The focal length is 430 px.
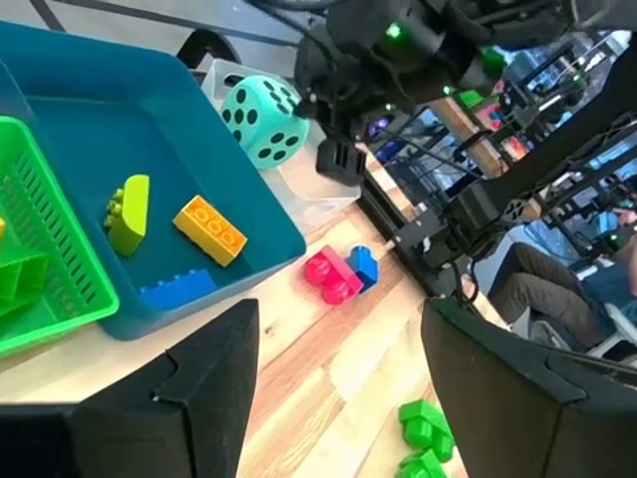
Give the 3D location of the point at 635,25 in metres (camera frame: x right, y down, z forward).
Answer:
(0.273, -0.184, 0.375)

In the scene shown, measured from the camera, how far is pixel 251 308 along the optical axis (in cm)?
9.8

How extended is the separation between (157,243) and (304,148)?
1.081 feet

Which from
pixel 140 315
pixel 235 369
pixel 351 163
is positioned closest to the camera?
pixel 235 369

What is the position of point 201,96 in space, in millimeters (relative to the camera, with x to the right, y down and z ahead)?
(-121, -146, 438)

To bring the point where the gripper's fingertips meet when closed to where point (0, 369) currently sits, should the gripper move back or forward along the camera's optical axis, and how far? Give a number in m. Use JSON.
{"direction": "forward", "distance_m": 0.136}

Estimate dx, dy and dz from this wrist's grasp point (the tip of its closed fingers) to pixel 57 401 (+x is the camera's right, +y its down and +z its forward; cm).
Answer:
(-16.7, 8.0, 14.7)

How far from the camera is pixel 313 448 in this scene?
14.26 inches

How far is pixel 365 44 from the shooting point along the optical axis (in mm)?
310

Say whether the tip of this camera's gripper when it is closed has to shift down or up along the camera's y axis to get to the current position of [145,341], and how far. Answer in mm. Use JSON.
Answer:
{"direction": "down", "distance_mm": 57}

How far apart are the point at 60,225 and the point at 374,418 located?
335 mm

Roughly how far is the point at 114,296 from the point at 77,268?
3.4 cm

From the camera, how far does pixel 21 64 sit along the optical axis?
1.123ft

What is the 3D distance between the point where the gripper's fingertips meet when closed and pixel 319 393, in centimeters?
31.9

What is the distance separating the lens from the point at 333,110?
42.3cm

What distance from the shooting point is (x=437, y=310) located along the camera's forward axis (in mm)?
99

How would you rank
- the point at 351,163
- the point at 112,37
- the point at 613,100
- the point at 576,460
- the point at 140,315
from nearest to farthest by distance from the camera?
the point at 576,460, the point at 140,315, the point at 351,163, the point at 613,100, the point at 112,37

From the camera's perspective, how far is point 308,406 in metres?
0.385

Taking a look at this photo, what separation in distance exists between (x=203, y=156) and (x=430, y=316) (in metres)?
0.389

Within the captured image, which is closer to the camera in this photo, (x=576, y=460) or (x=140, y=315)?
(x=576, y=460)

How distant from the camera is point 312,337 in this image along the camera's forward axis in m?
0.440

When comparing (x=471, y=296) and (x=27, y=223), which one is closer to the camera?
(x=27, y=223)

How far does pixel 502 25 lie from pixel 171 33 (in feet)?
8.112

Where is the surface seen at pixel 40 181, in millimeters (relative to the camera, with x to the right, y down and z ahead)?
(-182, -38, 274)

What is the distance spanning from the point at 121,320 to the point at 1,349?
3.21 inches

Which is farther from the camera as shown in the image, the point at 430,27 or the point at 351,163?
the point at 351,163

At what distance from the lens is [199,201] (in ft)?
1.326
